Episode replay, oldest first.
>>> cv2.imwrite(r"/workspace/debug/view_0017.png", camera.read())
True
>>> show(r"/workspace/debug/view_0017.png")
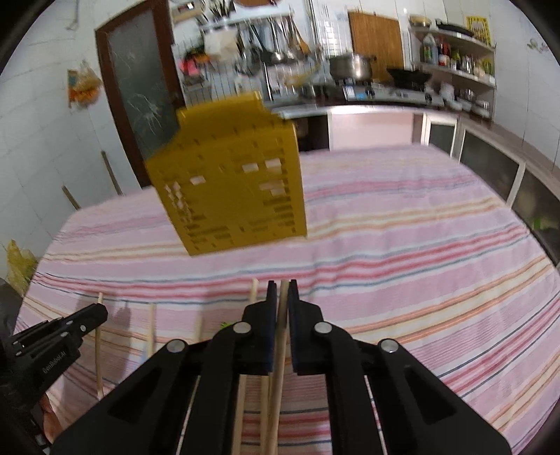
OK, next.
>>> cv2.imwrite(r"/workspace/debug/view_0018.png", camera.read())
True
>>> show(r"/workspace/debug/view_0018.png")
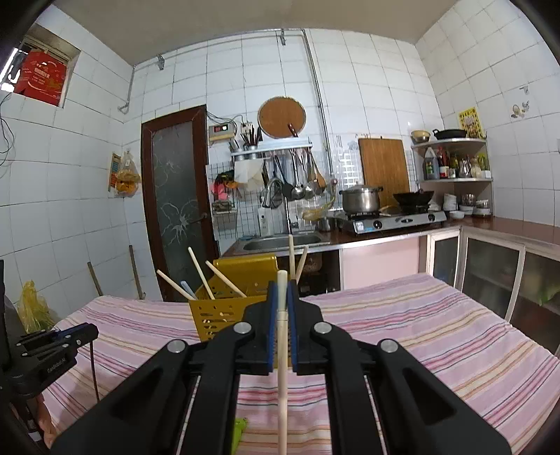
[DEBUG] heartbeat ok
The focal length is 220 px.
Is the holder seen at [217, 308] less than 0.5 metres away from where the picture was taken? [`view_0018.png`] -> Yes
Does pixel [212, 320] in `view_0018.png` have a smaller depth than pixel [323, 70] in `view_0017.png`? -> Yes
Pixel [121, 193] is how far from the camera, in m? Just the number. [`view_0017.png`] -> 1.563
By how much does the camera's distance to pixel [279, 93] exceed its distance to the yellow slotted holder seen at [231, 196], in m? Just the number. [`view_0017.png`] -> 0.988
